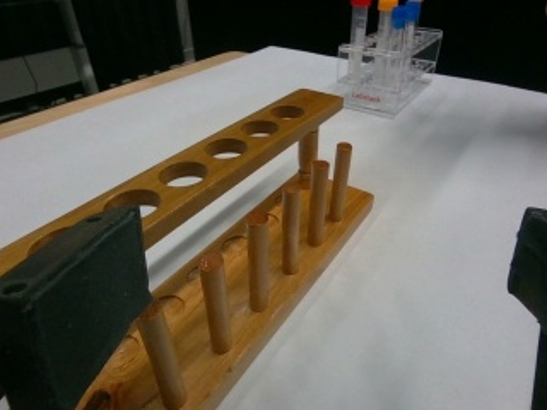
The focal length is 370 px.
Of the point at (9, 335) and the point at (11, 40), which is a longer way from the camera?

The point at (11, 40).

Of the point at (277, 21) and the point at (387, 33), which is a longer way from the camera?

The point at (277, 21).

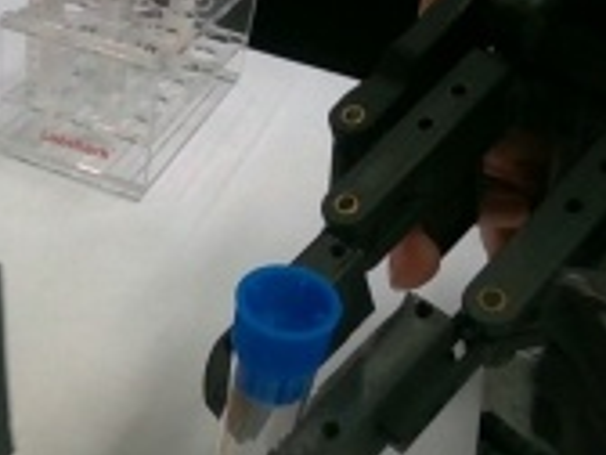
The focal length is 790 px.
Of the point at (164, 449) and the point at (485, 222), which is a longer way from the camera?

The point at (164, 449).

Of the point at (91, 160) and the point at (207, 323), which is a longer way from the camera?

The point at (91, 160).

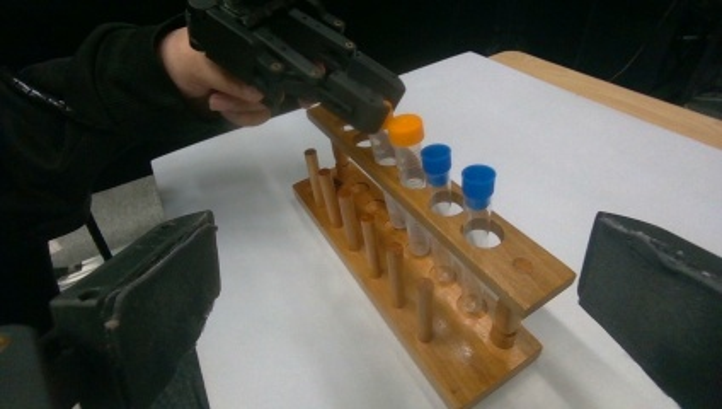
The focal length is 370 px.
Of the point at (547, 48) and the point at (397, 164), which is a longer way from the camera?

The point at (547, 48).

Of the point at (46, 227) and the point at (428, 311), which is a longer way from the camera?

The point at (46, 227).

